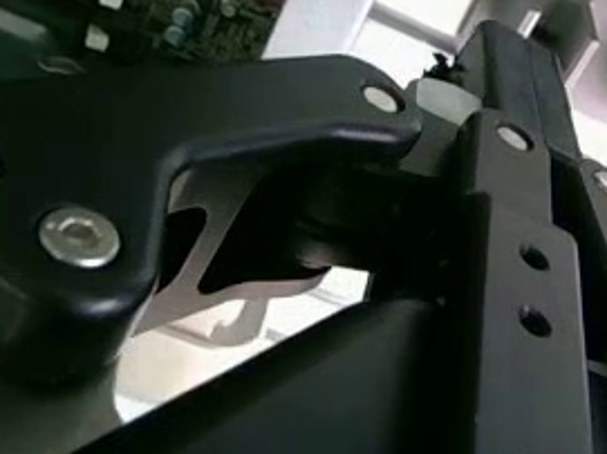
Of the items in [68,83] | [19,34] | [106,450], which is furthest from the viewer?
[19,34]

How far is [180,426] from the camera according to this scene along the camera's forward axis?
0.226 ft

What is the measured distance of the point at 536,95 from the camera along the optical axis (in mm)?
138

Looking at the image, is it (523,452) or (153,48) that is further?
(153,48)

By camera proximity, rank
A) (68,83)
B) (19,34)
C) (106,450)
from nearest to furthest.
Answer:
(106,450) → (68,83) → (19,34)

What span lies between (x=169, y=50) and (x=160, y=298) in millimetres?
287

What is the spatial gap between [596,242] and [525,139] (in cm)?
1.9

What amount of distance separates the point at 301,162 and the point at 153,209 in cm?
2.5

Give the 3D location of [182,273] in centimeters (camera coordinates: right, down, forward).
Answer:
(-1.3, 0.5, 10.1)

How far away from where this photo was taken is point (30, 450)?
74 millimetres

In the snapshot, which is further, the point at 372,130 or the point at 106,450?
the point at 372,130

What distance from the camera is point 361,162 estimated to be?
10.9cm

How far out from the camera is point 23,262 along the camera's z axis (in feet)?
0.24

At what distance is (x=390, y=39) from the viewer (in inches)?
14.81

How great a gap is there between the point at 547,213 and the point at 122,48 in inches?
11.54

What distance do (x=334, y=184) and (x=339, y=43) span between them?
0.305 feet

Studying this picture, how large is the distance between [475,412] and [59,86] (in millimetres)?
52

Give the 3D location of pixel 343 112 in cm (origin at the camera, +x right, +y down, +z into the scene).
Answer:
(0.5, -1.4, 10.7)

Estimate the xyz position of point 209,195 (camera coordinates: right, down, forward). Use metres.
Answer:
(-0.010, -0.003, 0.097)

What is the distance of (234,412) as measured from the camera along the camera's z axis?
0.233ft

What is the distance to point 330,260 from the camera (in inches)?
4.45

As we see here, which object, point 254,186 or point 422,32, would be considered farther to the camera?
point 422,32

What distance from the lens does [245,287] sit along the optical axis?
0.366ft
